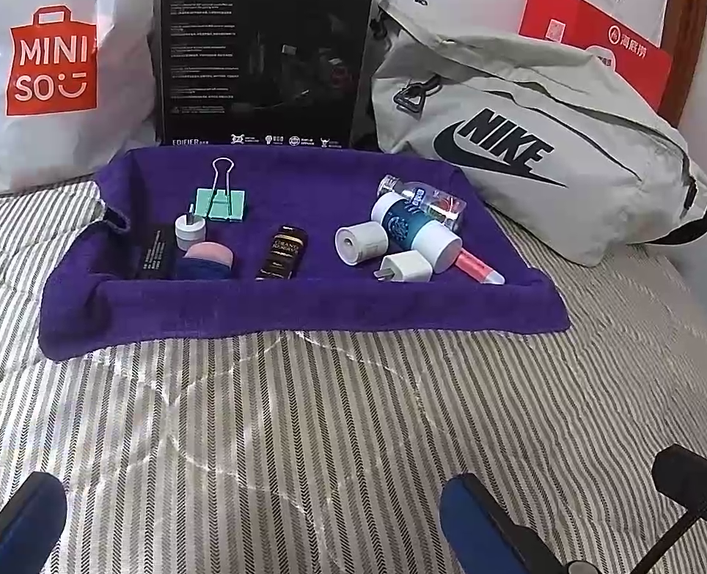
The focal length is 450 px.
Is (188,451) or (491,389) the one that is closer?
(188,451)

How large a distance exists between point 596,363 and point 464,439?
16.3 centimetres

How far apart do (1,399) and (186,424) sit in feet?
0.396

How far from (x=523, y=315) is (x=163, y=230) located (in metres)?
0.283

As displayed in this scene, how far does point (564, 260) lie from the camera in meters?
0.451

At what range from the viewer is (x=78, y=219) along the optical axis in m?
0.346

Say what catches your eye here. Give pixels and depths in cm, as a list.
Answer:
- white Miniso bag [48,51]: 28.2 cm
- pink highlighter [477,267]: 36.9 cm
- dark brown tube [284,253]: 33.0 cm
- white-capped bottle [415,231]: 35.7 cm
- green binder clip [221,201]: 36.3 cm
- grey Nike bag [532,132]: 41.1 cm

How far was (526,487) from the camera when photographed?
236 millimetres

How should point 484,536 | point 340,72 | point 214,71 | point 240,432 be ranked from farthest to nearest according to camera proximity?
1. point 340,72
2. point 214,71
3. point 240,432
4. point 484,536

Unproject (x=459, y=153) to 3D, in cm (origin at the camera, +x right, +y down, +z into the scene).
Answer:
(11.5, -14.0, 45.2)

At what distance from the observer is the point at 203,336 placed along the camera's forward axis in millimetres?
272

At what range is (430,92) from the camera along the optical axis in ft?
1.510

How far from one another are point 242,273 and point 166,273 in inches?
2.18

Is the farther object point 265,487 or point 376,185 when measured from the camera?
point 376,185

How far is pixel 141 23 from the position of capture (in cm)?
32.9

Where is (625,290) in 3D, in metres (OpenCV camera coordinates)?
(0.310, -0.007, 0.443)

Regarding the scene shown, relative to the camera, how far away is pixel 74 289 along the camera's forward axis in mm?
228

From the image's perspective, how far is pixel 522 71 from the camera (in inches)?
16.85
